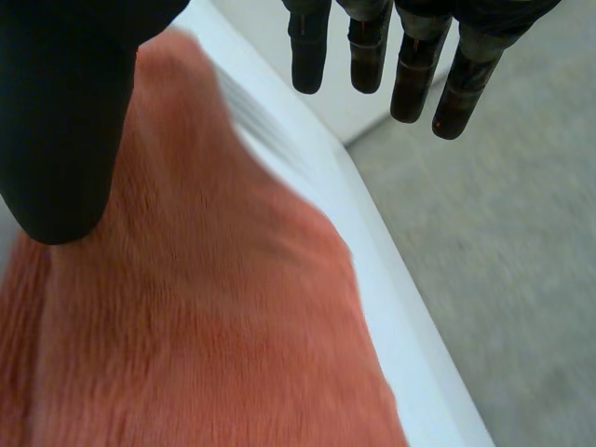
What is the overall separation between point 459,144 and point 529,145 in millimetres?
117

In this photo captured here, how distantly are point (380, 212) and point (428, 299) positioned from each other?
203 mm

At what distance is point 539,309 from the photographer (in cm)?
51.6

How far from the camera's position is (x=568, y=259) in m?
0.52

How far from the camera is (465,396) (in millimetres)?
498

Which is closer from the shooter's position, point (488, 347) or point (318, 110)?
point (488, 347)

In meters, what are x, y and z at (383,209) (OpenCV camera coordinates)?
(0.178, -0.021, 0.739)

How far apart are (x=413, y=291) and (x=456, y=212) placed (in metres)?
0.17

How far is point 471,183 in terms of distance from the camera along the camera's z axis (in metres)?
0.65

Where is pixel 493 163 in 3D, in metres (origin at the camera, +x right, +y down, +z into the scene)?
(0.350, -0.101, 0.644)

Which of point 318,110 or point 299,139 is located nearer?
point 299,139

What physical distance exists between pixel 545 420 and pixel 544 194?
12.80 inches

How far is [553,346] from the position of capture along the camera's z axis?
49.0cm

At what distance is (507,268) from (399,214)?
21.6 cm

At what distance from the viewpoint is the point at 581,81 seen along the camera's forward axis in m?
0.61

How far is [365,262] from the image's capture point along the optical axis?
18.09 inches

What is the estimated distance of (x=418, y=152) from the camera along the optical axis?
747mm

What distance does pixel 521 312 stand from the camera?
52.7 centimetres

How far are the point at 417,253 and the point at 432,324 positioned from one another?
0.13 m

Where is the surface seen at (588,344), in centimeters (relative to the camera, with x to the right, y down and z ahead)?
(38.0, 16.0, 47.0)
